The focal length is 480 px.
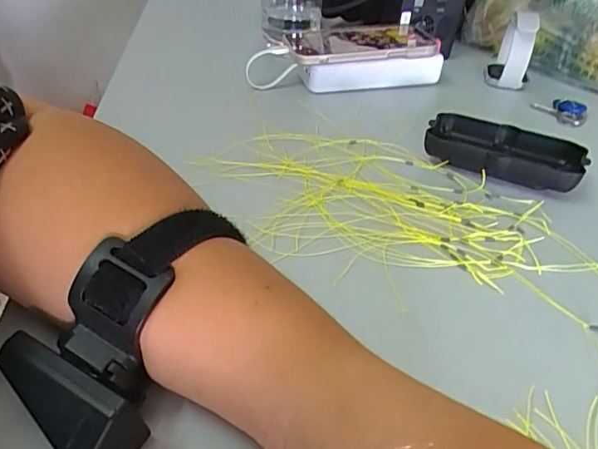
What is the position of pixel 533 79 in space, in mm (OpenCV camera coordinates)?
(238, -148, 510)

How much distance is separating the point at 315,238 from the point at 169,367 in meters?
0.150

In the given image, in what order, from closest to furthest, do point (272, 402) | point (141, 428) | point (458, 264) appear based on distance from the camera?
point (272, 402) → point (141, 428) → point (458, 264)

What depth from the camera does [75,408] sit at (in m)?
0.182

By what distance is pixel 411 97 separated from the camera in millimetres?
517

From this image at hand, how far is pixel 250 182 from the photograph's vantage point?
0.369m

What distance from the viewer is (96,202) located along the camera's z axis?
0.202 meters

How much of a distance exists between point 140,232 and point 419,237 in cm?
18.9

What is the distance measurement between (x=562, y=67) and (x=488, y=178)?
0.231 m

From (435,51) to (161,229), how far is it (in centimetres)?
38.5

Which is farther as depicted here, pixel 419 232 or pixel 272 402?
pixel 419 232

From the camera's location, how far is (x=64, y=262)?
19.6 centimetres

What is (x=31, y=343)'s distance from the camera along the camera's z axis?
0.198m

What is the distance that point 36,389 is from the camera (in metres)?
0.192

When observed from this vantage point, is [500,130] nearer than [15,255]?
No

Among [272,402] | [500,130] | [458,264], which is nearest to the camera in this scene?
[272,402]

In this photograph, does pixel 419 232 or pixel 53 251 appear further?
pixel 419 232

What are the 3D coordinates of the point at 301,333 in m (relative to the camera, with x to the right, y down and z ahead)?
(0.001, 0.038, 0.169)

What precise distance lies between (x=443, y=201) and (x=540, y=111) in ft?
0.655

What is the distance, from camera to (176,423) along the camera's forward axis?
0.697ft

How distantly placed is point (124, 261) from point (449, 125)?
0.305 meters

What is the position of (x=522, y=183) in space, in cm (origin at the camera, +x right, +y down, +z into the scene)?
(16.5, -3.0, 37.1)

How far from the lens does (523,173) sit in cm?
36.3
